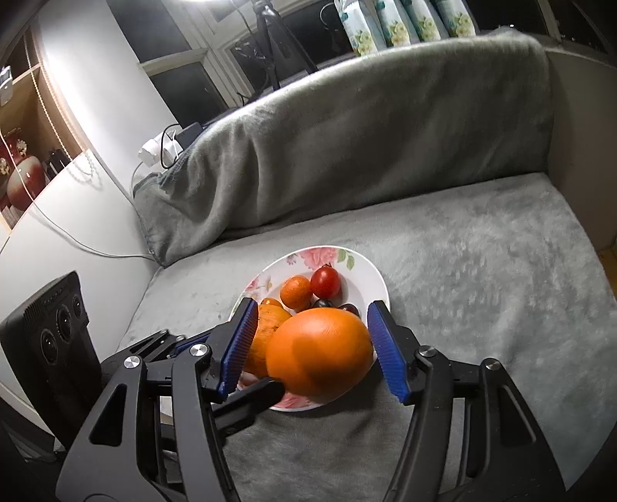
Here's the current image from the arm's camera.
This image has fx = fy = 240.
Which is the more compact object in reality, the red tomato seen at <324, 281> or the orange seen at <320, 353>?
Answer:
The red tomato.
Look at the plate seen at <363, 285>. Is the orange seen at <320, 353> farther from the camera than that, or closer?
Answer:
Closer.
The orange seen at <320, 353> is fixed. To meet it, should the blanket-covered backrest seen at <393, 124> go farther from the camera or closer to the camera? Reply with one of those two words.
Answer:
Closer.
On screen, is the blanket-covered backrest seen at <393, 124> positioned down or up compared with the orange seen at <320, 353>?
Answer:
Up.
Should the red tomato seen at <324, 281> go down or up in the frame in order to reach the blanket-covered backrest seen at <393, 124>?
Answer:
Up.
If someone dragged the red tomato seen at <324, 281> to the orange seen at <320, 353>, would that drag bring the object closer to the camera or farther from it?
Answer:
Closer.
